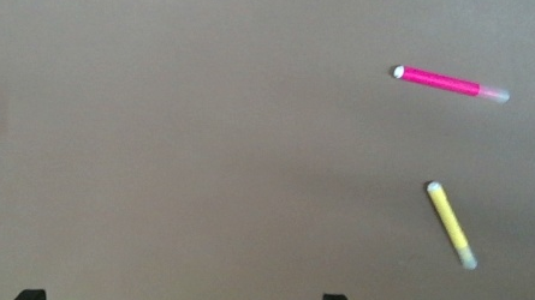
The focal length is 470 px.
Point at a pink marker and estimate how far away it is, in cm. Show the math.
Location: (409, 73)
Edge pixels: (395, 70), (509, 98)
Apparent size = sqrt((509 - 395)**2 + (98 - 70)**2) = 117 px
Physical size ~ 14.0 cm
Depth = focal length * physical size / apparent size = 470 * 14.0 / 117 = 56.2 cm
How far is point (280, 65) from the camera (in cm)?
55.4
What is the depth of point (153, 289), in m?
0.660
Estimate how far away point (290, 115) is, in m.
0.571
